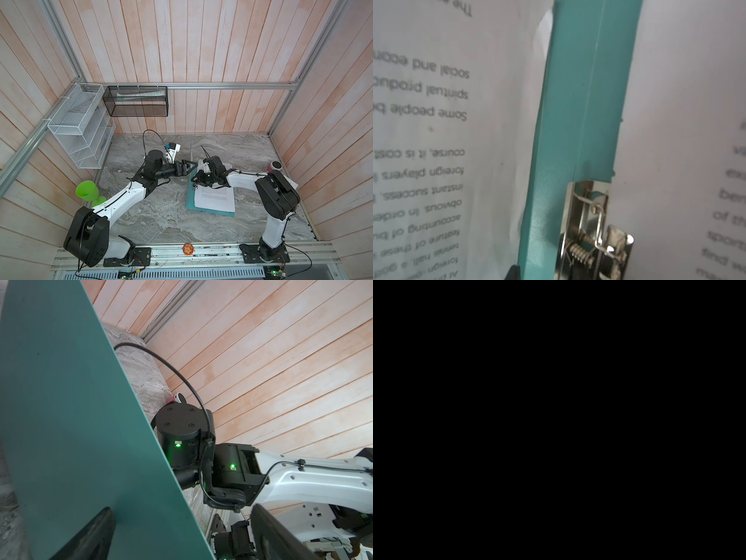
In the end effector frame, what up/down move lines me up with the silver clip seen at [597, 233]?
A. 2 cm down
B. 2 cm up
B
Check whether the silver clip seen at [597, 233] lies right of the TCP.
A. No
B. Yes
B
